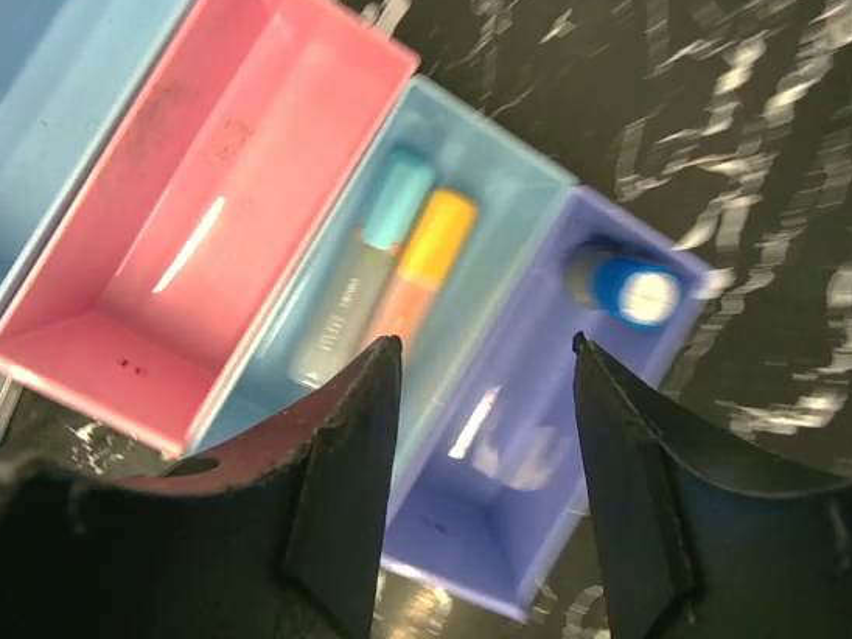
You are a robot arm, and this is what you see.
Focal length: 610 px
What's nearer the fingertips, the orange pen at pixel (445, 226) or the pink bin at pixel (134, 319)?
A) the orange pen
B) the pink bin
A) the orange pen
